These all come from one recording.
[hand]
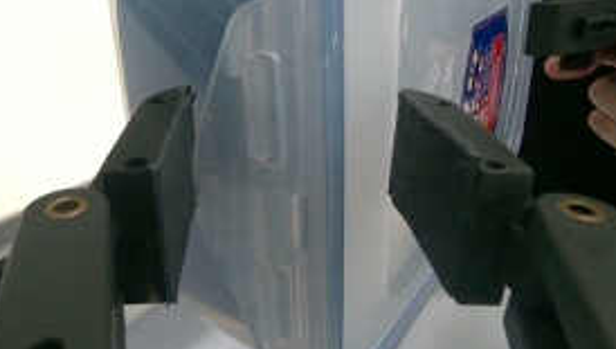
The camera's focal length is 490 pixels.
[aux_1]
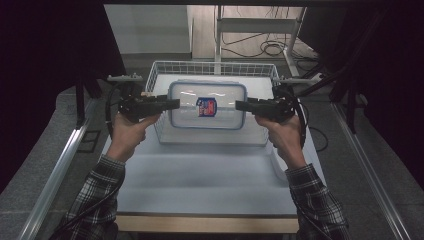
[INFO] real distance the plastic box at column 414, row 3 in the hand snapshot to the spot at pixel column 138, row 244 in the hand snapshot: 4.8 inches
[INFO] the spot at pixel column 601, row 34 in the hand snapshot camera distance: 8.7 inches
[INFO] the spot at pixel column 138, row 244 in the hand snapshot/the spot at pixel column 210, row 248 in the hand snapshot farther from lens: the spot at pixel column 210, row 248 in the hand snapshot
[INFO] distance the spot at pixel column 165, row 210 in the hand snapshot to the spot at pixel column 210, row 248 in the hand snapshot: 3.0 inches
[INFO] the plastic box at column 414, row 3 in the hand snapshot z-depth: 6.3 inches
